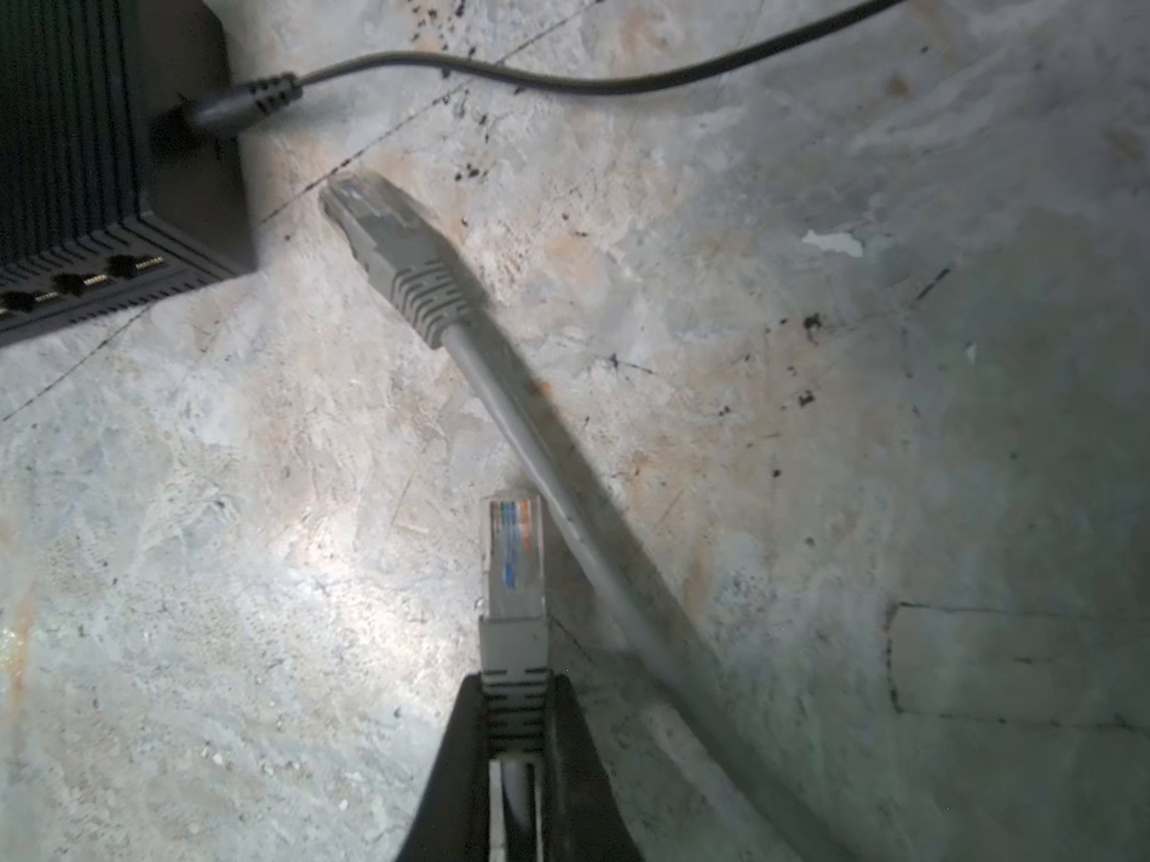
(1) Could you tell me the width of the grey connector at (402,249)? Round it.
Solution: 2 centimetres
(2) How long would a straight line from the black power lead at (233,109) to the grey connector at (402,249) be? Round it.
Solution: 5 centimetres
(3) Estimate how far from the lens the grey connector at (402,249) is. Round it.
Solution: 11 centimetres
